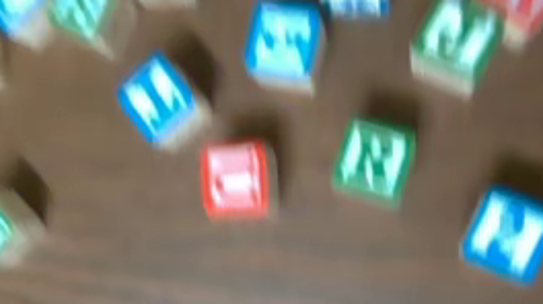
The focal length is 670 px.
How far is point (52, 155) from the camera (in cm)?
37.1
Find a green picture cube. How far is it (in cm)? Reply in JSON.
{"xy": [379, 150], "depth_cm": 29.0}
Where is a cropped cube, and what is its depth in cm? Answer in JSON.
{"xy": [286, 33], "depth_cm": 30.1}
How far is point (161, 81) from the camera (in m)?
0.319
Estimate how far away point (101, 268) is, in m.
0.362
